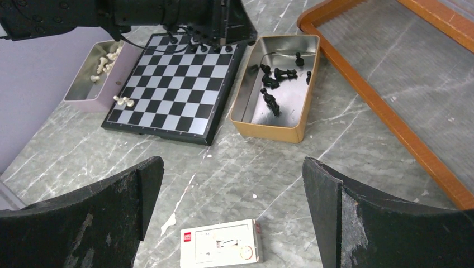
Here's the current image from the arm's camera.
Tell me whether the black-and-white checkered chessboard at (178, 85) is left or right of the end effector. left
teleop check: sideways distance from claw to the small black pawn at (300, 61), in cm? 11.6 cm to the right
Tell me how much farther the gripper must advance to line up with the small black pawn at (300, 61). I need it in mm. 317 mm
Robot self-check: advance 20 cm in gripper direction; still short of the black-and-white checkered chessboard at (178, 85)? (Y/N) Y
